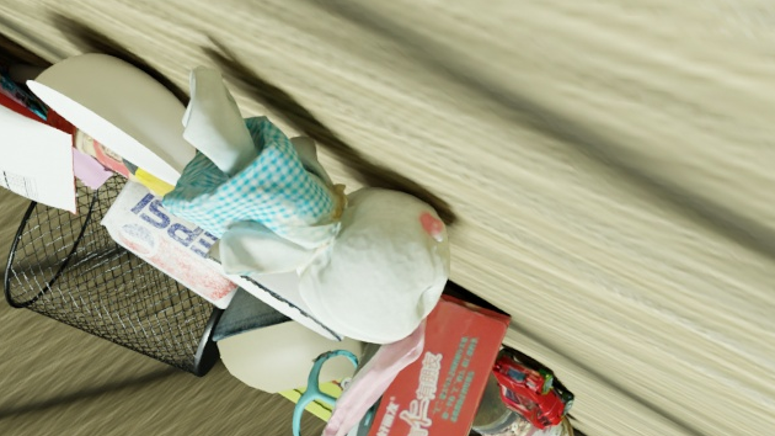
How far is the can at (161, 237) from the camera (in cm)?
98.6
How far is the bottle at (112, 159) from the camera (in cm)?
82.7
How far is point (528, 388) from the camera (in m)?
0.807
